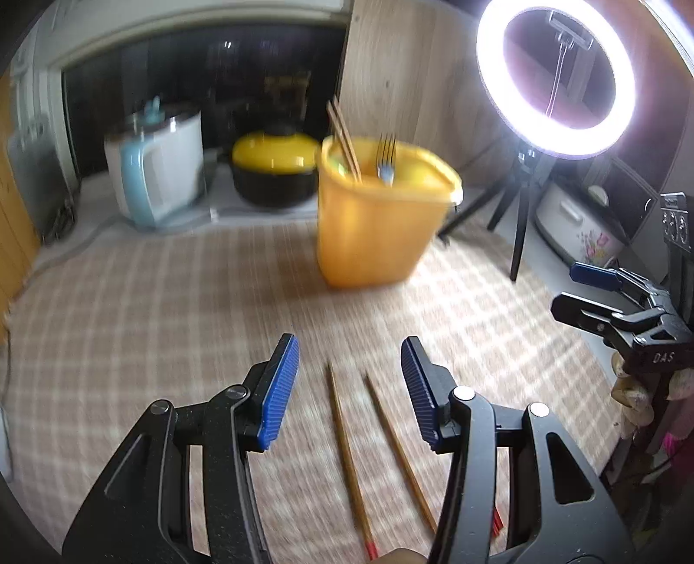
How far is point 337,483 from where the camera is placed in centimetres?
16.6

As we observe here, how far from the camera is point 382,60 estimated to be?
1.215 ft

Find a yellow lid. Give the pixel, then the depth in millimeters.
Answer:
(273, 169), 338 millimeters

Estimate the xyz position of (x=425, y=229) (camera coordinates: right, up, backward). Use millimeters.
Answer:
(79, 46, -262)

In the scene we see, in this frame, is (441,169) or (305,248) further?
(305,248)

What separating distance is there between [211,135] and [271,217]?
0.286 metres

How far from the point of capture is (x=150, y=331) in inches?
8.68

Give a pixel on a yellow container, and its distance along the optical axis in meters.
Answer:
[373,234], 0.250 meters

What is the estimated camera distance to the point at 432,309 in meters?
0.315

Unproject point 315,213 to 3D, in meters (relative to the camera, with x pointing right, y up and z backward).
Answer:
(-0.051, 0.096, -0.411)

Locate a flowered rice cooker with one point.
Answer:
(577,226)

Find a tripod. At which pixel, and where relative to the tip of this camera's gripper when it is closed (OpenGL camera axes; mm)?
(523, 194), offset (265, 155, -196)

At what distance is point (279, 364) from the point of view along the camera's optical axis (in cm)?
9.6

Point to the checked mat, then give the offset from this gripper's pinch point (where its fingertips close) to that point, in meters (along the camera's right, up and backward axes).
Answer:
[174, 313], offset (-0.188, -0.007, -0.113)

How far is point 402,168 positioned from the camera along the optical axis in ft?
1.026

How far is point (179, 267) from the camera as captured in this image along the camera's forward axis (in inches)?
11.32

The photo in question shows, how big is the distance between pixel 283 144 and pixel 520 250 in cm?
39.9

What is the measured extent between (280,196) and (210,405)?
1.134 feet

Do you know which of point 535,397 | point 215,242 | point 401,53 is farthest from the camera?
point 401,53

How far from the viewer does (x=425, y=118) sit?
18.75 inches

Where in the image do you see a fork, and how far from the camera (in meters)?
(386,156), 0.301 meters

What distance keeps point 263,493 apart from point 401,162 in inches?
14.71

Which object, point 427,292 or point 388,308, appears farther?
point 427,292
